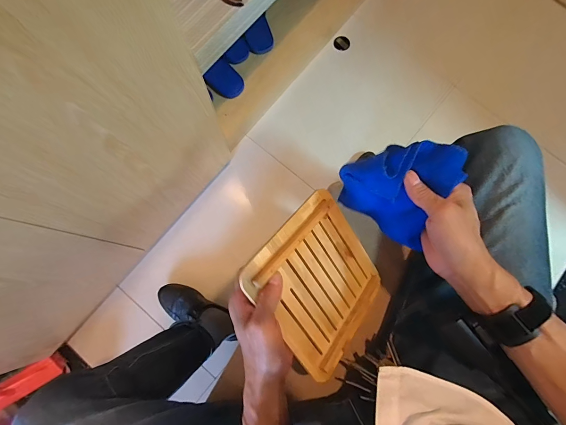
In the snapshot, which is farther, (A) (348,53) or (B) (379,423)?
(A) (348,53)

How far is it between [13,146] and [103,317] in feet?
2.22

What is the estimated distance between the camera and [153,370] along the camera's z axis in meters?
0.55

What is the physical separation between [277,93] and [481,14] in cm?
127.3

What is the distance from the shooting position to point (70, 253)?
24.28 inches

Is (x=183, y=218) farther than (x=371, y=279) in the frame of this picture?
Yes

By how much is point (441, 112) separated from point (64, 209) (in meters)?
1.10

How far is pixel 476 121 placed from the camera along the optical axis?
1.06 metres

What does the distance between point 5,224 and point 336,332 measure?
0.49 meters

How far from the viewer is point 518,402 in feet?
1.16

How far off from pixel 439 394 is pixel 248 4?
2.269 feet

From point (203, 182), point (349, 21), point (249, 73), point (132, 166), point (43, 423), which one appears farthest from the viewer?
point (349, 21)

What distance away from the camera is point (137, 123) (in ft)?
1.66

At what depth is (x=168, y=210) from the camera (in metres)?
0.84

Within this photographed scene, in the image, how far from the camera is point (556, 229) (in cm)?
112.4

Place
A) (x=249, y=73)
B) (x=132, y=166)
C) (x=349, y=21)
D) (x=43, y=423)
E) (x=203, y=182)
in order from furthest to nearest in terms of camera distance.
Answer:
(x=349, y=21) → (x=249, y=73) → (x=203, y=182) → (x=132, y=166) → (x=43, y=423)

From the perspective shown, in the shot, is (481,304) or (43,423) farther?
(43,423)

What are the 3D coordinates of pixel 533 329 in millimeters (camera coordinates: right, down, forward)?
(243, 114, 304)

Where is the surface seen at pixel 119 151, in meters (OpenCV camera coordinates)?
(-0.272, -0.101, 0.520)

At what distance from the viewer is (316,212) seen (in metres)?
0.42

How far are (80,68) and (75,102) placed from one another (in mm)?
47

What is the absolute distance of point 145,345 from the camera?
619 mm

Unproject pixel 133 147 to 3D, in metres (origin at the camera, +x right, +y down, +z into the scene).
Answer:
(-0.259, -0.113, 0.541)
